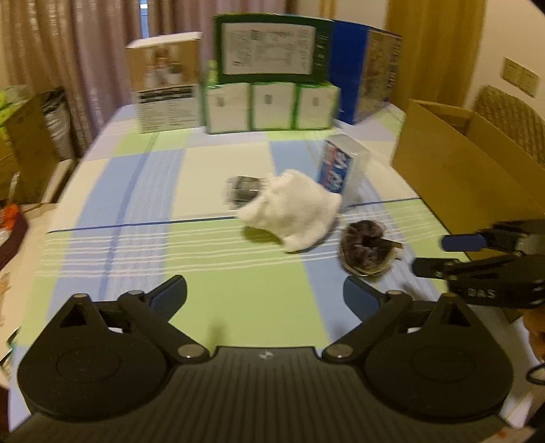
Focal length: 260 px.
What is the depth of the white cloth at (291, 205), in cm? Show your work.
Physical size ≈ 7.2 cm
Edge pixels: (273, 234), (310, 178)
Size in the image = √((310 - 273)² + (234 - 178)²) = 67 px
Depth = focal length · physical size / size in the image = 260 · 7.2 / 67 = 27.9 cm
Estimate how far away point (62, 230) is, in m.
0.278
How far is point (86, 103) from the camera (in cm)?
111.8
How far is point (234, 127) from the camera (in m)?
0.458
